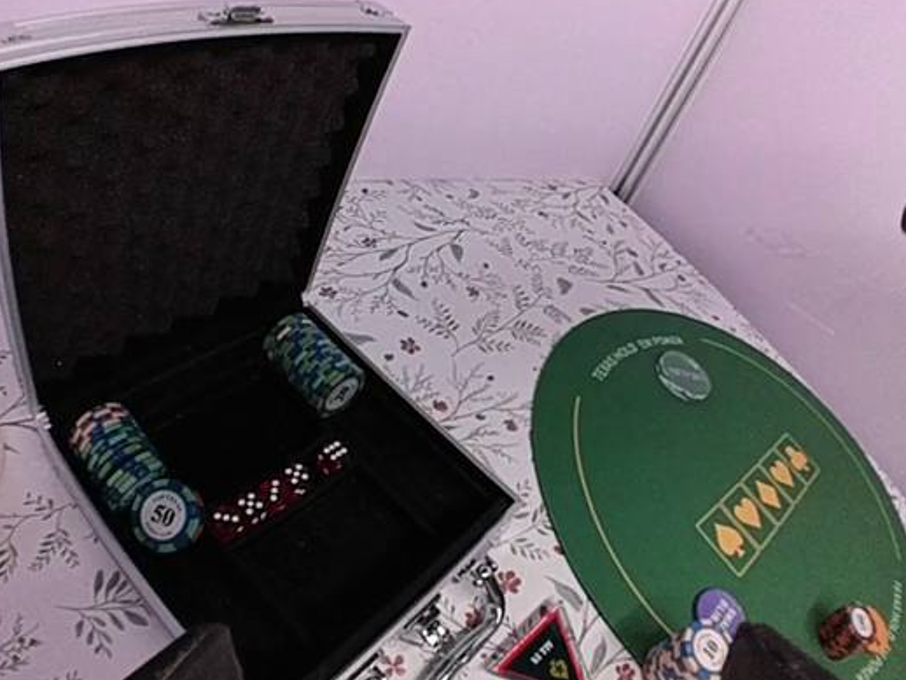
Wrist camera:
Query: Suppose two copies of the case at (x=167, y=147) slid sideways at the same speed in opposite directions. Which way, right or left, is the one that exits the photo last going?
Result: Right
Query: Seen through the back of a slide of this image, which side holds the case at (x=167, y=147), right or left?
Result: Right
